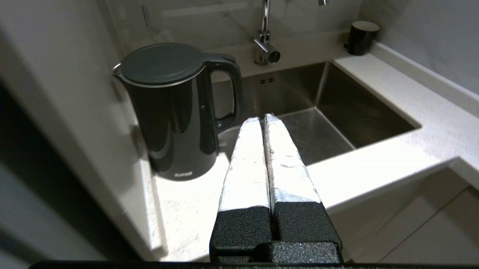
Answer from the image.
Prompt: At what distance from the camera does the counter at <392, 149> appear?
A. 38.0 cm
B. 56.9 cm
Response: B.

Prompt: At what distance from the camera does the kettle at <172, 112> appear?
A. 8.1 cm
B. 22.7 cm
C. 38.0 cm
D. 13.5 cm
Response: C.

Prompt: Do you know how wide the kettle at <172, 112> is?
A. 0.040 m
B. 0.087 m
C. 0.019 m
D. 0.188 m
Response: D.

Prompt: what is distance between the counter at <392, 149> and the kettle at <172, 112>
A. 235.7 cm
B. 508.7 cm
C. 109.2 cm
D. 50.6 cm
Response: D.

